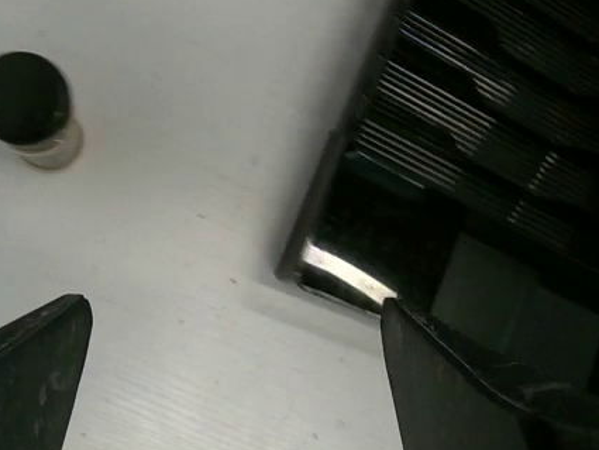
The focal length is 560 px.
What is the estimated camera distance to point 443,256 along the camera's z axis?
16.14 inches

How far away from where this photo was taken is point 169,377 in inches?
13.75

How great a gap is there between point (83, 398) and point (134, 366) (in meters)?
0.037

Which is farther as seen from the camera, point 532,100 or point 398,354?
point 532,100

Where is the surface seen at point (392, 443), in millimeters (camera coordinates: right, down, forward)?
(66, 157, 396)

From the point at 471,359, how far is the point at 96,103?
0.305 metres

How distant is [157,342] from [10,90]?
0.594 feet

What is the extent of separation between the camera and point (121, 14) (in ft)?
1.139

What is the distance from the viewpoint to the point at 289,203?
1.238 feet

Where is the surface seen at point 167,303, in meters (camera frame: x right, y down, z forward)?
(-0.086, 0.051, 0.350)

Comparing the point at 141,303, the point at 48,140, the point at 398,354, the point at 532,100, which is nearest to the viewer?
the point at 398,354

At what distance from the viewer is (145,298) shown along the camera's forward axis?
346 mm

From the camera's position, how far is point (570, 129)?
425 millimetres

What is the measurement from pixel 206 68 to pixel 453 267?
224 mm

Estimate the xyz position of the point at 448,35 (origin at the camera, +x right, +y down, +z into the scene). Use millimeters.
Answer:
(102, -130, 394)

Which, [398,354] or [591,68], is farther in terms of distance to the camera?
[591,68]

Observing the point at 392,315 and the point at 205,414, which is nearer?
the point at 392,315

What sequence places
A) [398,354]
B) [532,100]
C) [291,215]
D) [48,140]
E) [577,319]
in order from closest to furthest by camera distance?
[398,354] → [48,140] → [291,215] → [532,100] → [577,319]

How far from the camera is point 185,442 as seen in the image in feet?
1.152

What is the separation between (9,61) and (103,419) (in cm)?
22.1

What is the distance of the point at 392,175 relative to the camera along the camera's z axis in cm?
37.3

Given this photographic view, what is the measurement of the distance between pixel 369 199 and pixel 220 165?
0.107 meters

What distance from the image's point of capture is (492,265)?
422 mm
